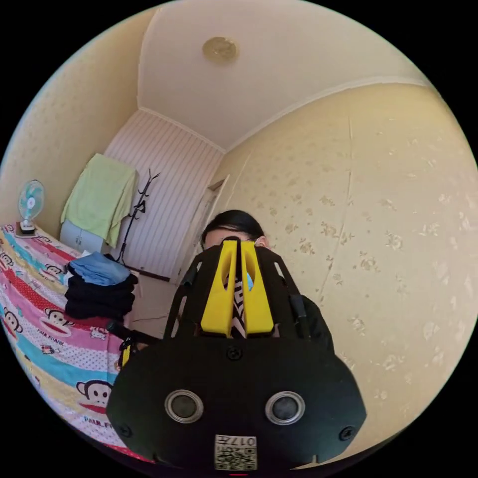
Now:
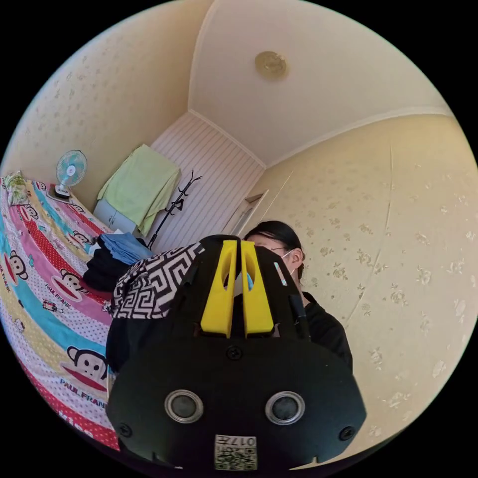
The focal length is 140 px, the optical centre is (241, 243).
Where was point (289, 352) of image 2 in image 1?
on the gripper
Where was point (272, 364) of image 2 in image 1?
on the gripper
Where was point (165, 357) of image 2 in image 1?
on the gripper
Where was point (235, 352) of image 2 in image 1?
on the gripper
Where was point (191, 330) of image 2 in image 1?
on the gripper
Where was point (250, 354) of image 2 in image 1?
on the gripper
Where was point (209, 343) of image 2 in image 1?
on the gripper
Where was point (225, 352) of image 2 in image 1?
on the gripper
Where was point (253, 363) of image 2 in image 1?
on the gripper
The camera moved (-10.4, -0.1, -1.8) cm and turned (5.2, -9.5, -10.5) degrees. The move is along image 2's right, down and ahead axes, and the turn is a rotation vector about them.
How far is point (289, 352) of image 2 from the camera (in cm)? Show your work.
Match in image 1: it moves with the camera, so can't triangulate
Depth ≈ 4.5 cm
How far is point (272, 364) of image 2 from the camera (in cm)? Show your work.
Match in image 1: it moves with the camera, so can't triangulate
Depth ≈ 4.2 cm
